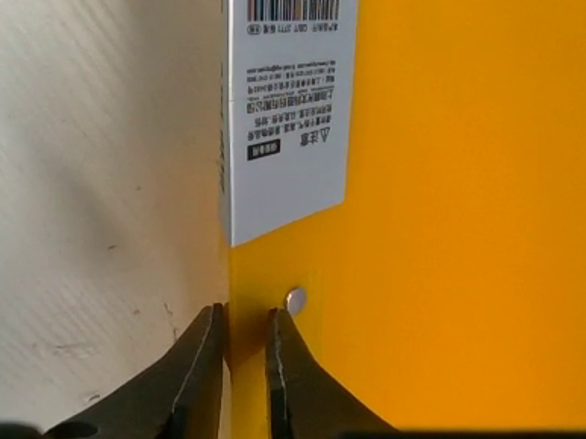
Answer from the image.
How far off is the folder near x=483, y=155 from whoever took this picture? about 206mm
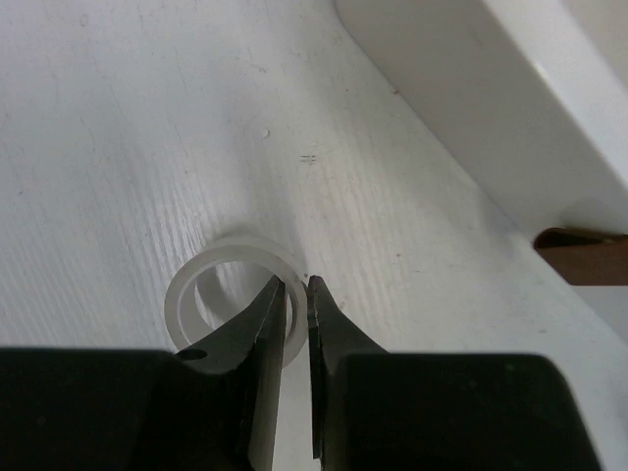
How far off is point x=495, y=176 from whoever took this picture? about 150mm
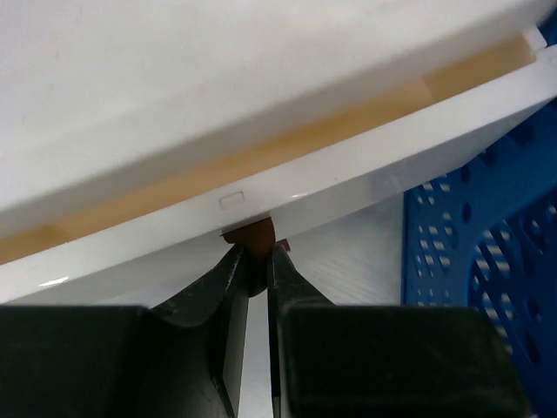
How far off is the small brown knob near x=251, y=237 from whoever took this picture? about 146mm
